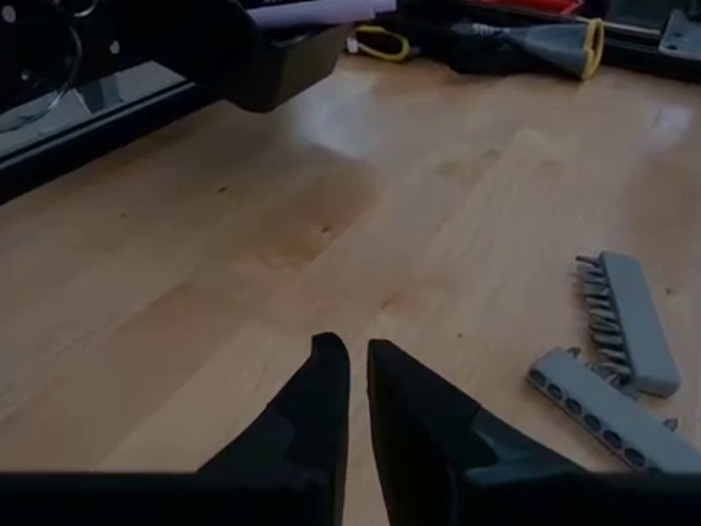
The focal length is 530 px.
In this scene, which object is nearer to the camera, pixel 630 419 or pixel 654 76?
pixel 630 419

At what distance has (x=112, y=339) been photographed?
0.215 meters

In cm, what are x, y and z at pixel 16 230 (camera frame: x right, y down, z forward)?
(-18.0, -1.8, 26.6)

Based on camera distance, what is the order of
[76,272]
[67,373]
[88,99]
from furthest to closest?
1. [88,99]
2. [76,272]
3. [67,373]

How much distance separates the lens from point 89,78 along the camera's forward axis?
0.320m

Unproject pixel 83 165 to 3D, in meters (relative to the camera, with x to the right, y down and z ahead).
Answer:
(-0.172, -0.063, 0.323)

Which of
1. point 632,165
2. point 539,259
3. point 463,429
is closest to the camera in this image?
point 463,429

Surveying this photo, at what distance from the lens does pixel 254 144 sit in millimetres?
363

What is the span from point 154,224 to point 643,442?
24.5 centimetres

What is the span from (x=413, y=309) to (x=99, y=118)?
0.243m

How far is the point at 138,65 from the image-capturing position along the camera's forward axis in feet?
1.151

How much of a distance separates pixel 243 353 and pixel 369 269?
8.2 centimetres

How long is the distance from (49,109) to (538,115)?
361mm

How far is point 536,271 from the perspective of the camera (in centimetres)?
27.8

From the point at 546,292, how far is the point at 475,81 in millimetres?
289

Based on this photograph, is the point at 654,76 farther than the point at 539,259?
Yes

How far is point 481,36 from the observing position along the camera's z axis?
1.668 ft

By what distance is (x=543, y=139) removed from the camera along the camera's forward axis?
403mm

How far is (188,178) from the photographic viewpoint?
32.1 centimetres

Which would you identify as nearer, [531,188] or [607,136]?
[531,188]

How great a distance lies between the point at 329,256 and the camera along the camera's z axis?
27.3 centimetres

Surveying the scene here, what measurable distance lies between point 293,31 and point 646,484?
0.263m

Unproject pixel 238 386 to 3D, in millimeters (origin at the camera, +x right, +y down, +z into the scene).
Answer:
(-44, 49, 203)
